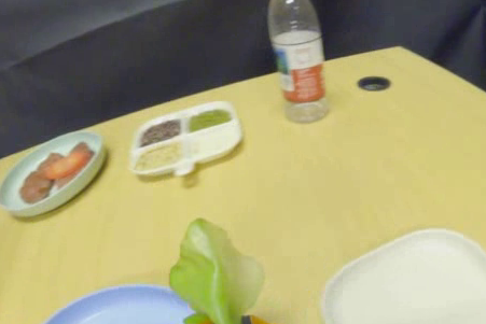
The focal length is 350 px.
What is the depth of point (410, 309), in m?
0.215
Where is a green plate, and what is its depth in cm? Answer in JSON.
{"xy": [52, 174], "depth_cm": 47.2}
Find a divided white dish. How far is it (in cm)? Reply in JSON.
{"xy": [185, 138], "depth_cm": 48.0}
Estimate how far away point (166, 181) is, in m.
0.435
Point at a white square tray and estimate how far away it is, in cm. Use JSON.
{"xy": [422, 310], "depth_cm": 21.0}
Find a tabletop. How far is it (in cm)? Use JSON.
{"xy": [412, 172], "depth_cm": 34.8}
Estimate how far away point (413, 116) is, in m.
0.434
